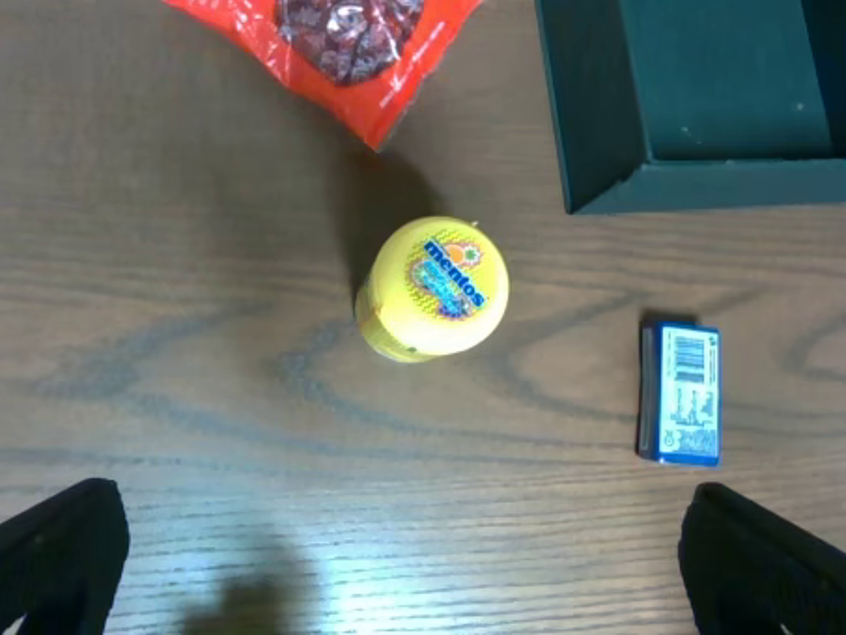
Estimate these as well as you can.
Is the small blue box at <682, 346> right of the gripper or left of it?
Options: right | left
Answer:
right
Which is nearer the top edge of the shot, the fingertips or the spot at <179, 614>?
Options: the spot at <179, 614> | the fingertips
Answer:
the fingertips
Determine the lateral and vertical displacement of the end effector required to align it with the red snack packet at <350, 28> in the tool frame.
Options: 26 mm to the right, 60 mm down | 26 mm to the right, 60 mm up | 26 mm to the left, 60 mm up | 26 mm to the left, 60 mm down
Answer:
26 mm to the left, 60 mm up
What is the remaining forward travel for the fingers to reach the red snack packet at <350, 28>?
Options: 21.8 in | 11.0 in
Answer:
11.0 in
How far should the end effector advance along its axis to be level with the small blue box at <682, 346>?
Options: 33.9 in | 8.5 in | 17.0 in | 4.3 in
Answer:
8.5 in
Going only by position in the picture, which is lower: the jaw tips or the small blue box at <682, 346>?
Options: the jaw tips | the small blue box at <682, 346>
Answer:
the jaw tips
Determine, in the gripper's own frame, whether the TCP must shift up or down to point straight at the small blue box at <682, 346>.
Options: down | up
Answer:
down
